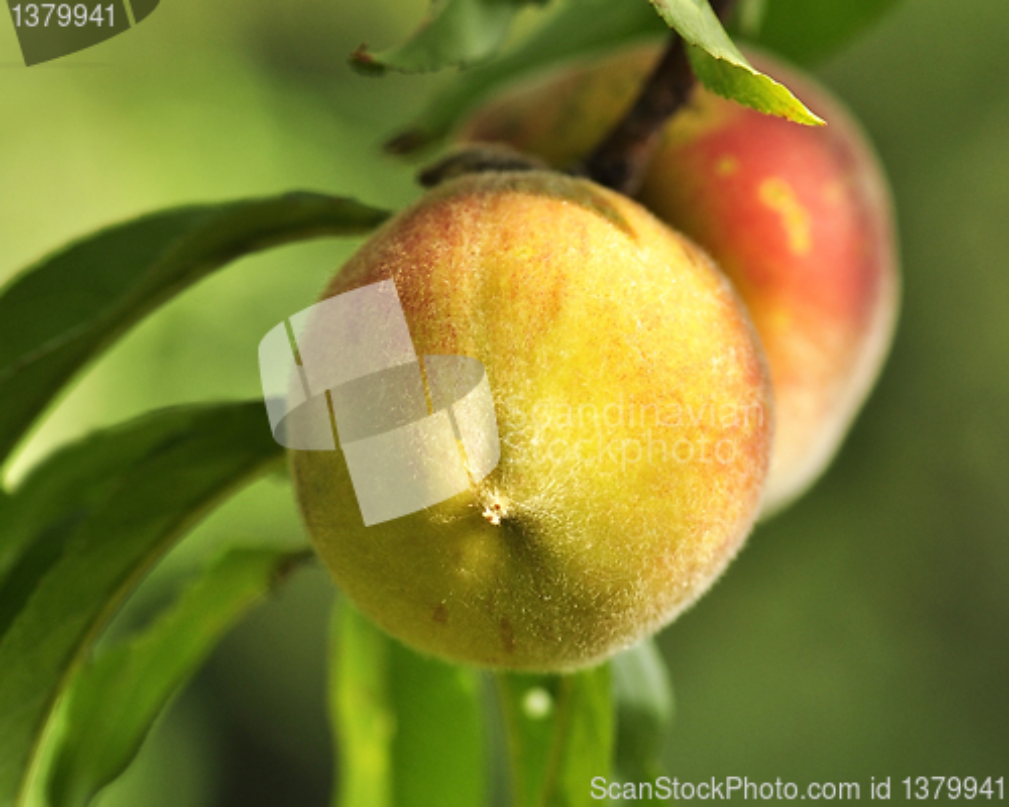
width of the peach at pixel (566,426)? 0.063 metres
